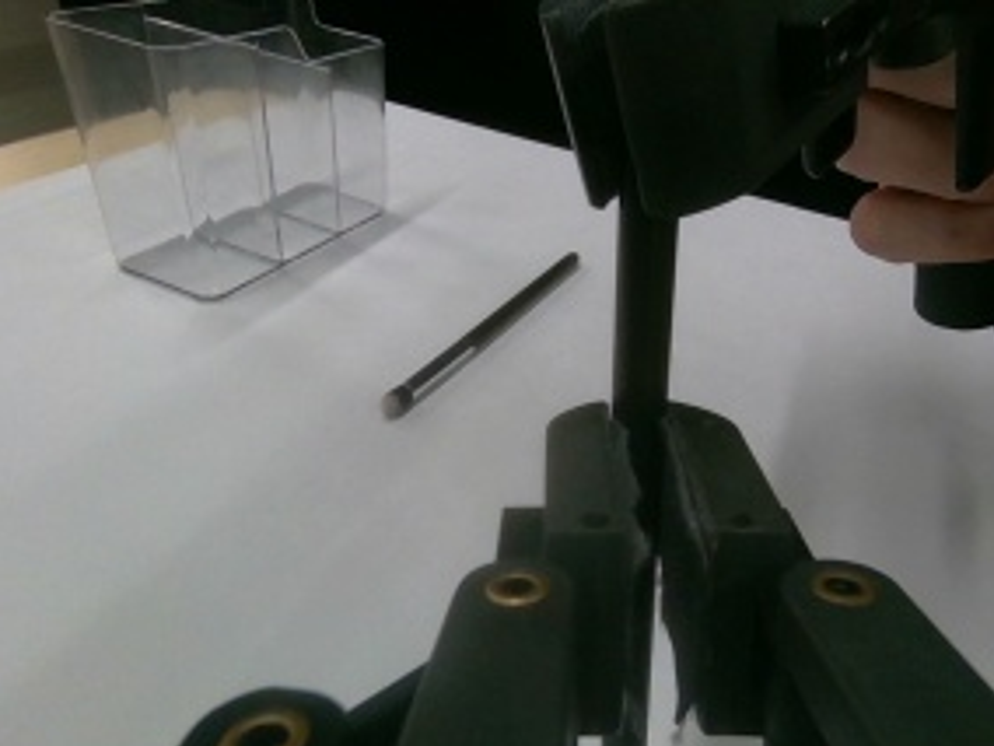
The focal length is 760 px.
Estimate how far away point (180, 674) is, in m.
0.19
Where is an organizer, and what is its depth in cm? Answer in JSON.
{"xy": [225, 113], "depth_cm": 28.8}
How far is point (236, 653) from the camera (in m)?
0.19
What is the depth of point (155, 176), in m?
0.29
